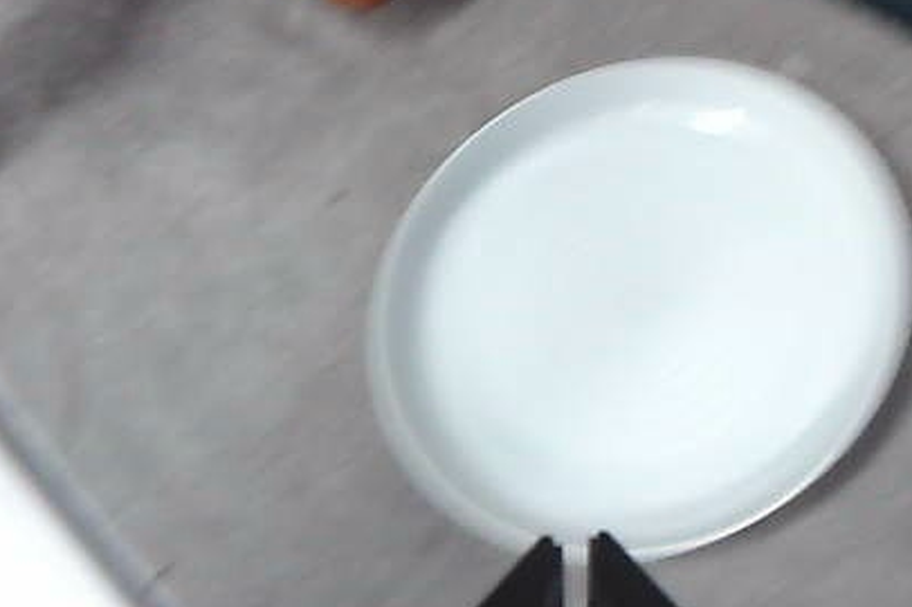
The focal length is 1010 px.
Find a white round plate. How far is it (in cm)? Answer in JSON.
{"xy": [639, 327], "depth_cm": 35.9}
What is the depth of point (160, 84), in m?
0.472
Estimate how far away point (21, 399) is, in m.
0.418
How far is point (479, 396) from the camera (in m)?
0.362
